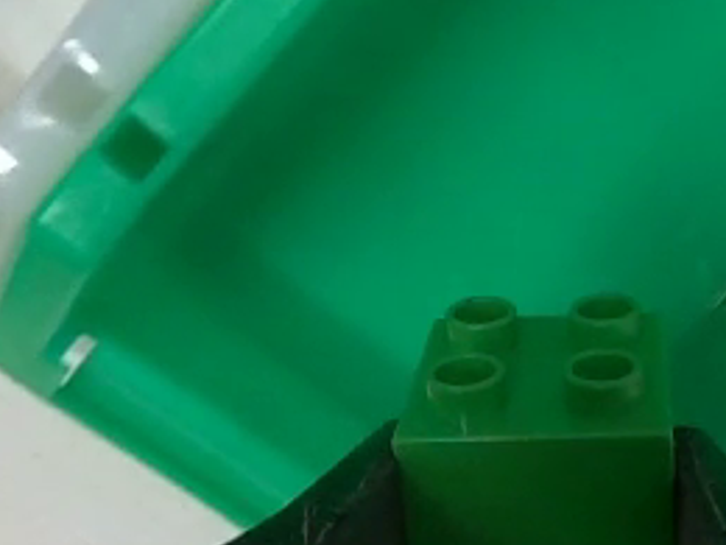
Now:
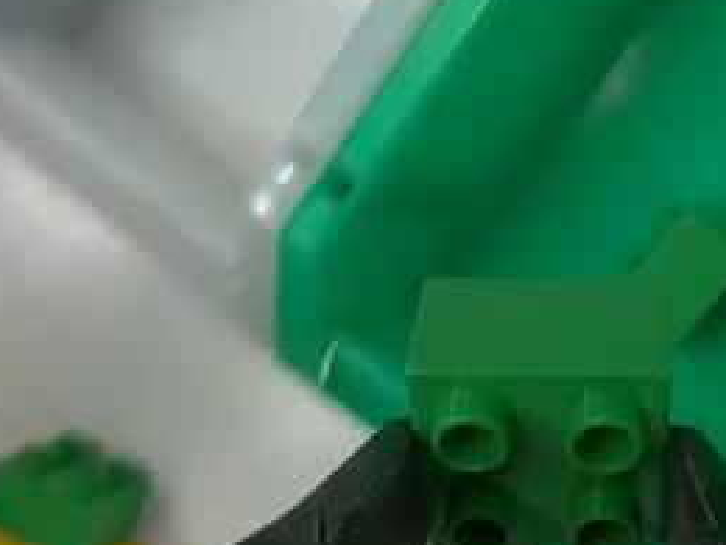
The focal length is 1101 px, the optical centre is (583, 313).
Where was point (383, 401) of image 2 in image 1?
[158, 425]
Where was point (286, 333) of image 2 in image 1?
[4, 330]
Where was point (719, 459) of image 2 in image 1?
on the gripper
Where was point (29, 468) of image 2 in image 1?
out of view
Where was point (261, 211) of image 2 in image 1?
out of view
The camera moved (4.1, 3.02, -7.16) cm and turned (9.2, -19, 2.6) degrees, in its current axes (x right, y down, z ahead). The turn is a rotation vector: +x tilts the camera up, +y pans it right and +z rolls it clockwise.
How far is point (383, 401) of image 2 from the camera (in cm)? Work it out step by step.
Same point in image 1: (158, 425)
Lens distortion: small
Corrected for the turn = (158, 425) rotated by (-9.2, 19, -2.6) degrees = (546, 606)
Shift in y = 606 - 401 = 205 px
Pixels from centre = 606 - 313 = 293 px
Depth = (focal length × move down - pixels from centre × move ahead) / shift = (1101 × 3.02 - 293 × (-7.16)) / 205 = (3325.02 - (-2097.88)) / 205 = 5422.9 / 205 = 26.5 cm
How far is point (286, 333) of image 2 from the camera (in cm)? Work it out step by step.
Same point in image 1: (4, 330)
Lens distortion: small
Corrected for the turn = (4, 330) rotated by (-9.2, 19, -2.6) degrees = (414, 515)
Shift in y = 515 - 333 = 182 px
Pixels from centre = 515 - 313 = 202 px
Depth = (focal length × move down - pixels from centre × move ahead) / shift = (1101 × 3.02 - 202 × (-7.16)) / 182 = (3325.02 - (-1446.32)) / 182 = 4771.34 / 182 = 26.2 cm
